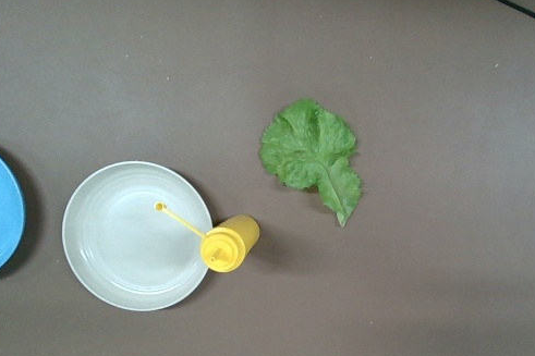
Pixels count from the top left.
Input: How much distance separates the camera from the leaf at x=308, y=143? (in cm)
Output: Roughly 55.0 centimetres
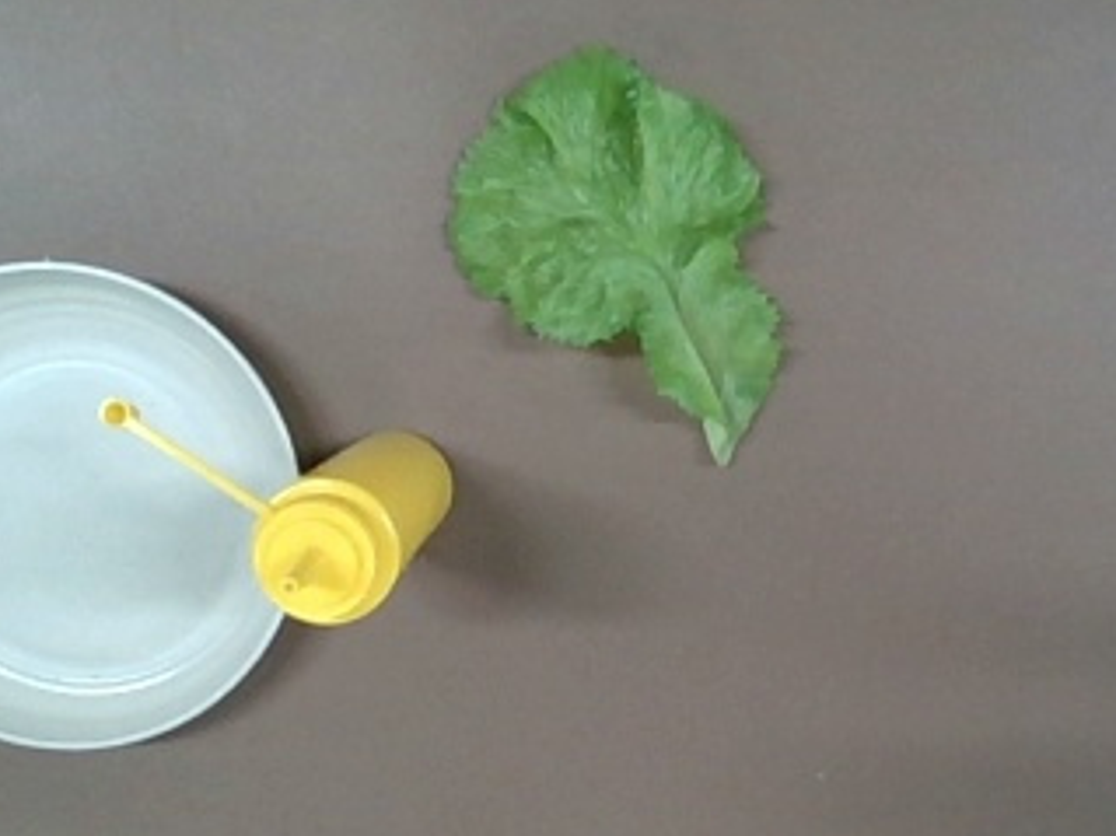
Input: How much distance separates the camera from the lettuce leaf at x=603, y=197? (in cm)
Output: Roughly 54.0 centimetres
